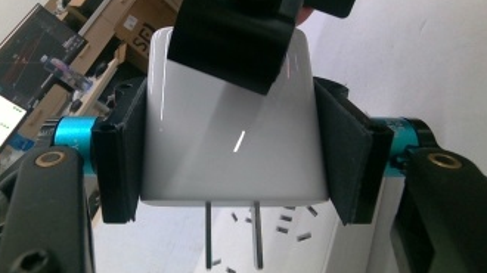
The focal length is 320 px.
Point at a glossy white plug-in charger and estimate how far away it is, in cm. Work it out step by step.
Pixel: (232, 140)
Edge pixels: (146, 116), (315, 118)
Apparent span = sqrt((315 - 146)**2 + (118 - 116)**2) = 169 px
Actual span ~ 4.2 cm
Distance = focal length * actual span / apparent span = 320 * 4.2 / 169 = 8.0 cm
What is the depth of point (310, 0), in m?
0.13
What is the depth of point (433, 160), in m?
0.06
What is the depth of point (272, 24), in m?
0.09
